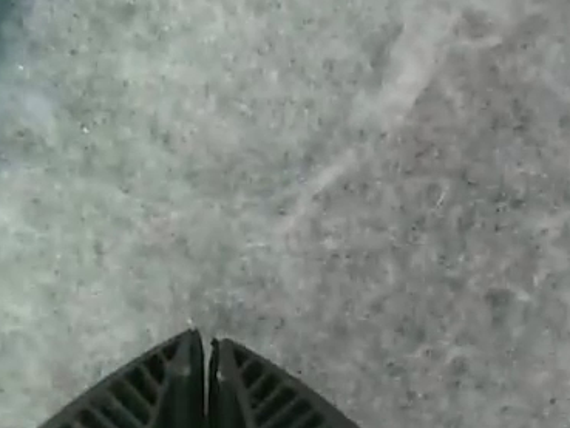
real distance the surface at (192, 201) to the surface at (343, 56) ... 4.7 centimeters
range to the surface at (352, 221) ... 15.4 centimeters
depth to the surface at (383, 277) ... 15.3 centimeters
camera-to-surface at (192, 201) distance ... 14.9 centimeters
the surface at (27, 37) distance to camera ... 14.7 centimeters
